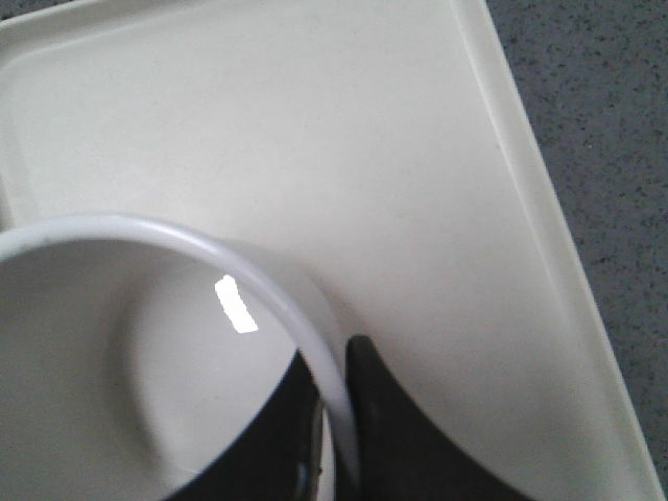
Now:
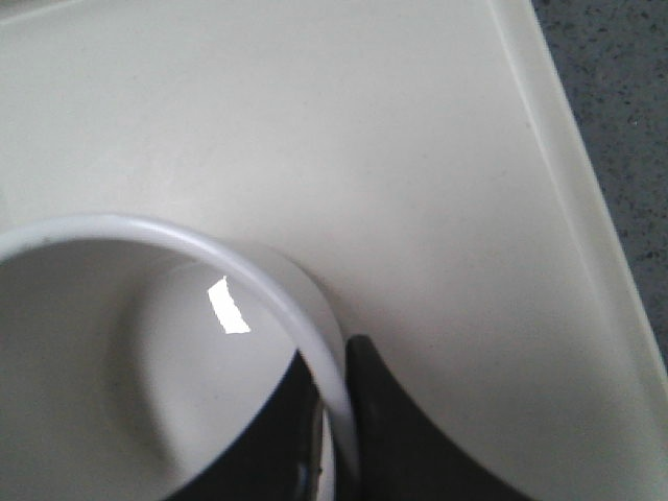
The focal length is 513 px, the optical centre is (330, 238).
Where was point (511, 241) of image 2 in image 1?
[484, 247]
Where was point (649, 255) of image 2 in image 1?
[602, 260]
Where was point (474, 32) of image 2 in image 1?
[451, 67]
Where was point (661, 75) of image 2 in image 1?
[611, 105]
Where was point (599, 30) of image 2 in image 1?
[559, 66]
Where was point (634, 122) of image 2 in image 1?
[588, 145]
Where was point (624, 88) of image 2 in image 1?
[580, 116]
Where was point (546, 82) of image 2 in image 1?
[513, 111]
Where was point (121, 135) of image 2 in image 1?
[142, 151]
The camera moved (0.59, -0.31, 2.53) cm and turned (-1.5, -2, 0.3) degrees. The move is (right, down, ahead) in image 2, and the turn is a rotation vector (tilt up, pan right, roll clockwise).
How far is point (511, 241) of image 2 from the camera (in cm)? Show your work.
In image 1: (484, 247)
Lens distortion: small
Without the rotation = (484, 247) rotated by (1.5, 2, -0.3) degrees = (504, 233)
Shift in y = 233 − 241 = -8 px, too small to triangulate
Depth by eye ≈ 18.6 cm
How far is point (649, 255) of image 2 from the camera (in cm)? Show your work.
In image 1: (602, 260)
Lens distortion: small
Without the rotation = (602, 260) rotated by (1.5, 2, -0.3) degrees = (625, 245)
Shift in x = 625 − 649 = -24 px
Pixels from centre = 625 − 330 = 295 px
Depth = (focal length × move right − pixels from centre × move ahead) ÷ shift = (513 × 0.59 − 295 × 2.53) ÷ (-24) = (302.67 − 746.35) ÷ (-24) = -443.68 ÷ (-24) = 18.5 cm
